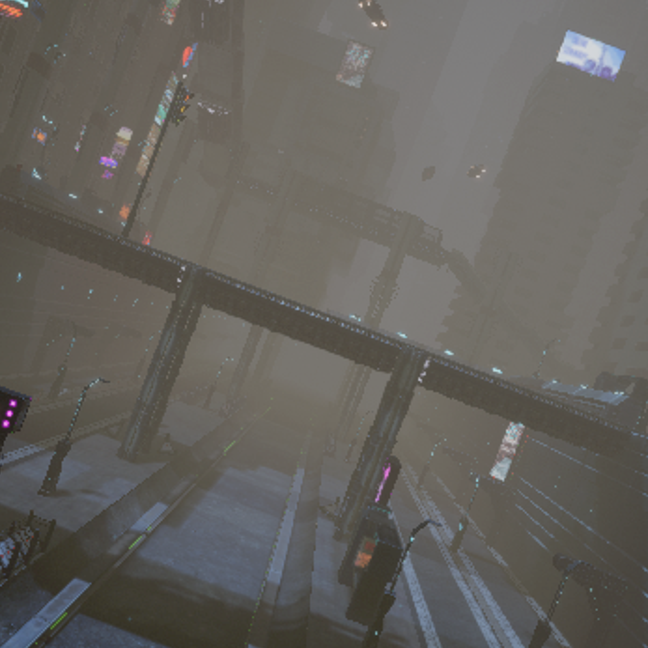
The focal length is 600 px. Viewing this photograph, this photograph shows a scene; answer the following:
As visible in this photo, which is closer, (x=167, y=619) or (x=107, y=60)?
(x=167, y=619)

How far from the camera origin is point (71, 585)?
66.8 feet

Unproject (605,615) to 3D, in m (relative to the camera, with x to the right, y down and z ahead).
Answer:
(13.70, 14.21, 28.36)

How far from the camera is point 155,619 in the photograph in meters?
21.5

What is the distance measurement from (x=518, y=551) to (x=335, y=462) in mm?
19660

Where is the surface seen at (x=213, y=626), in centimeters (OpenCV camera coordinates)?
(-424, 1169, 2243)

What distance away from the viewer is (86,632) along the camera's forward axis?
19.3 meters

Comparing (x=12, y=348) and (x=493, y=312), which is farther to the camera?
(x=493, y=312)

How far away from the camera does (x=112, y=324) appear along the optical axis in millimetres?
59098

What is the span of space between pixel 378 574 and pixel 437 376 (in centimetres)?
1287

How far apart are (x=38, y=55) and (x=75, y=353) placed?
25052mm

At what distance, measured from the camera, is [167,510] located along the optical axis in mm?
31667

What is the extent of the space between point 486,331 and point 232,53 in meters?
45.3

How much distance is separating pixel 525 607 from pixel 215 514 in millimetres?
19202

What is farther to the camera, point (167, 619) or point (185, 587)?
point (185, 587)

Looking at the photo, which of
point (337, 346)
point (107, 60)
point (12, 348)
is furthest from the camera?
point (107, 60)

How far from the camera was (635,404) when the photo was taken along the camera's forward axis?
37878 millimetres

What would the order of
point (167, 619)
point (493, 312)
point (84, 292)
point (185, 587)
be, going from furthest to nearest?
point (493, 312), point (84, 292), point (185, 587), point (167, 619)

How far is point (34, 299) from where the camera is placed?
44.1 metres

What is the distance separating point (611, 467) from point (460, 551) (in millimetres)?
12891

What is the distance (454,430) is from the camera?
2830 inches

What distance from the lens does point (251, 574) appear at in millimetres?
28209

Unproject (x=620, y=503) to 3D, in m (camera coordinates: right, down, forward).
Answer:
(16.21, 9.86, 32.19)
